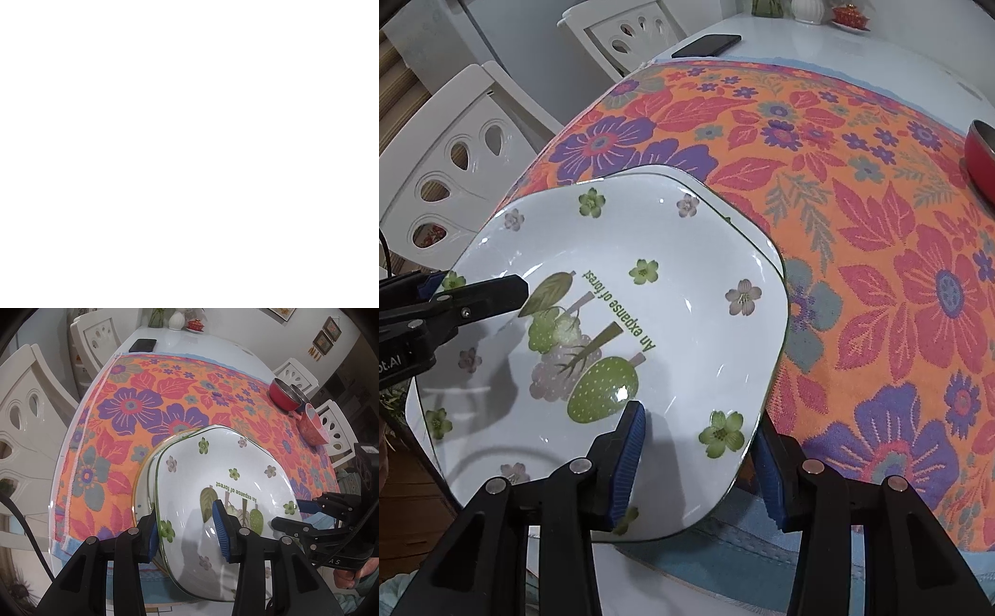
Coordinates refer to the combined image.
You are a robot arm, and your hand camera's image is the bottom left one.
Could you check if the dark phone at 142,345 is closer to the camera than 20 centimetres?

nope

Note to self: check how much farther the floral cloth at 147,398 is from the camera than the white plate at 213,459. (Unit: centimeters) Just the number.

6.7

Am I right that the red bowl at 283,397 is closer to the camera than point 288,542, or not?

nope

Who's closer to the camera, point 247,409 or point 131,424?

point 131,424

Looking at this photo, what's the depth of point 104,382, in centimeters? Just the number.

22.5

How much is the distance from the white plate at 213,459 to point 247,409, in centimeters? Just the number.

21.0

What distance separates point 280,419 from the camera, in centimeters? Just the number.

33.1

